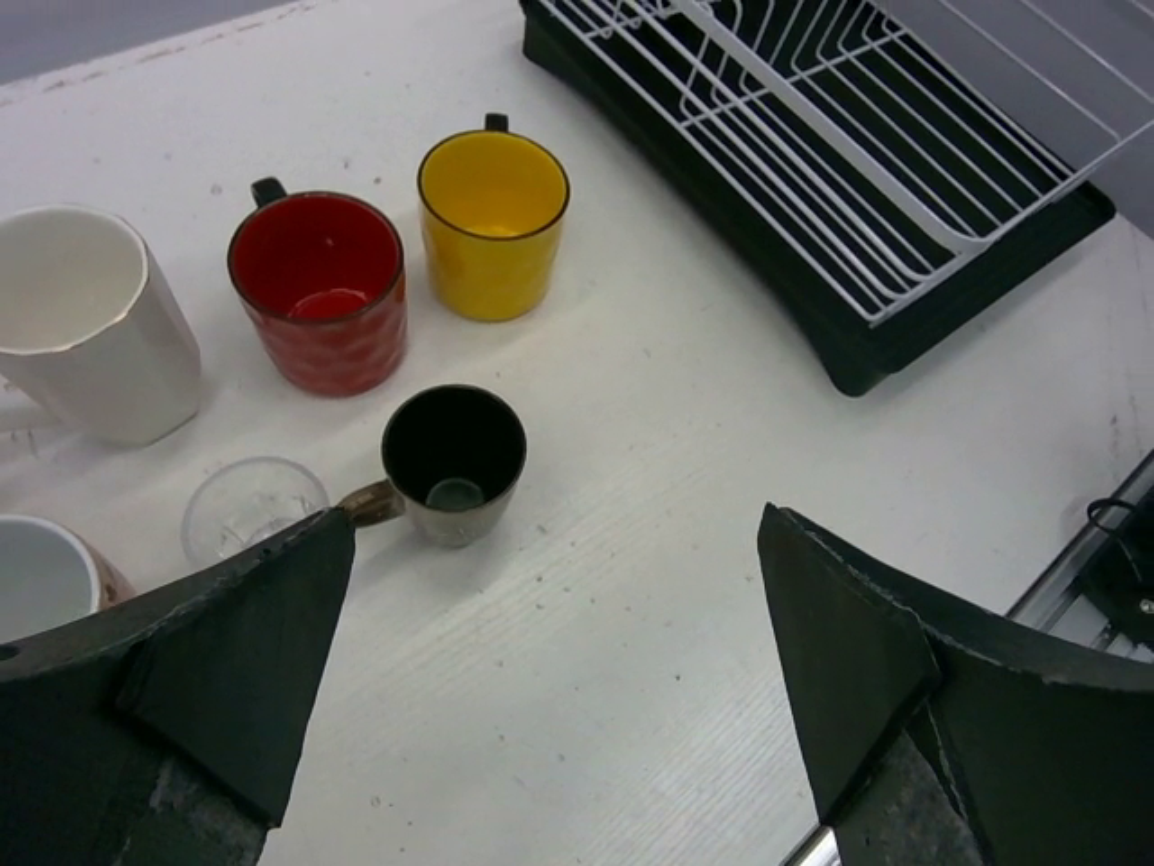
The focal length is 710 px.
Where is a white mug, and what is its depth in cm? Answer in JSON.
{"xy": [98, 343], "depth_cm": 30.1}
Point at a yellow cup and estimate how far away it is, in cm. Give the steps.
Position in the image: (494, 190)
Endpoints: (494, 114), (494, 320)
Apparent size = 320 - 114 = 206 px
Real size ≈ 12.9 cm
Depth = focal length · real size / apparent size = 710 · 12.9 / 206 = 44.5 cm
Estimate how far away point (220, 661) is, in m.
0.094
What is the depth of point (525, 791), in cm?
34.6
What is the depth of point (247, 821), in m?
0.102
